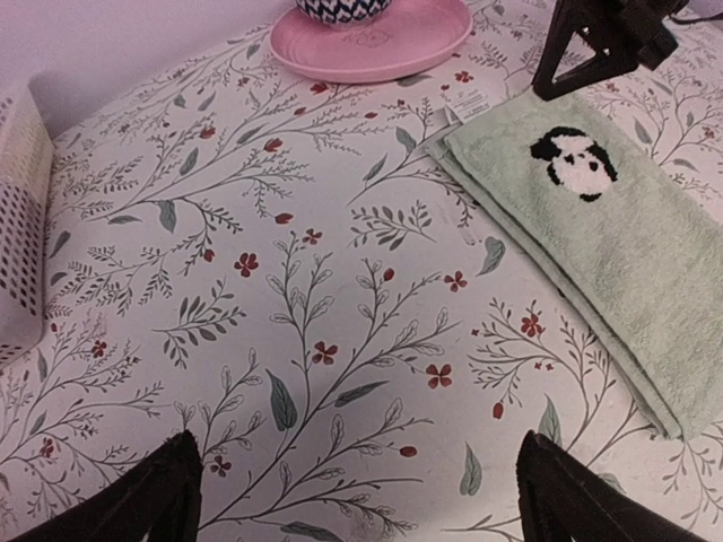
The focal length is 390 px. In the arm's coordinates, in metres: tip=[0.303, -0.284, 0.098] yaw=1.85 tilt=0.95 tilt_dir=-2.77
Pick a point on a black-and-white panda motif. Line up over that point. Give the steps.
Black-and-white panda motif: pixel (581, 166)
Going straight down, the gripper lands at: (381, 459)
Error right in the image ≈ 0.136 m
Error up in the image ≈ 0.161 m
Image right, in the arm's axes = (cos(yaw), sin(yaw)) = (cos(1.85), sin(1.85)) = (-0.276, 0.961)
Image up, in the arm's axes = (-sin(yaw), cos(yaw)) = (-0.961, -0.276)
Move = error right × image right + error up × image up = 0.136 × (-0.276, 0.961) + 0.161 × (-0.961, -0.276) = (-0.192, 0.086) m
Target = tip + move = (0.303, -0.284) + (-0.192, 0.086) = (0.111, -0.198) m
Distance to move = √((-0.192)² + 0.086²) = 0.210 m
Already lined up (within 0.02 m)? 0.210 ≥ 0.02, so no
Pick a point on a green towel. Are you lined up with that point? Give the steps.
Green towel: pixel (630, 248)
Going straight down, the gripper lands at: (381, 459)
Error right in the image ≈ 0.151 m
Error up in the image ≈ 0.100 m
Image right, in the arm's axes = (cos(yaw), sin(yaw)) = (cos(1.85), sin(1.85)) = (-0.276, 0.961)
Image up, in the arm's axes = (-sin(yaw), cos(yaw)) = (-0.961, -0.276)
Move = error right × image right + error up × image up = 0.151 × (-0.276, 0.961) + 0.100 × (-0.961, -0.276) = (-0.138, 0.118) m
Target = tip + move = (0.303, -0.284) + (-0.138, 0.118) = (0.165, -0.166) m
Distance to move = √((-0.138)² + 0.118²) = 0.182 m
Lined up (within 0.02 m)? 0.182 ≥ 0.02, so no
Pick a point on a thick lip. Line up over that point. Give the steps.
Thick lip: pixel (380, 70)
Going straight down, the gripper lands at: (381, 459)
Error right in the image ≈ 0.009 m
Error up in the image ≈ 0.263 m
Image right, in the arm's axes = (cos(yaw), sin(yaw)) = (cos(1.85), sin(1.85)) = (-0.276, 0.961)
Image up, in the arm's axes = (-sin(yaw), cos(yaw)) = (-0.961, -0.276)
Move = error right × image right + error up × image up = 0.009 × (-0.276, 0.961) + 0.263 × (-0.961, -0.276) = (-0.255, -0.064) m
Target = tip + move = (0.303, -0.284) + (-0.255, -0.064) = (0.048, -0.348) m
Distance to move = √((-0.255)² + (-0.064)²) = 0.263 m
Already lined up (within 0.02 m)? 0.263 ≥ 0.02, so no
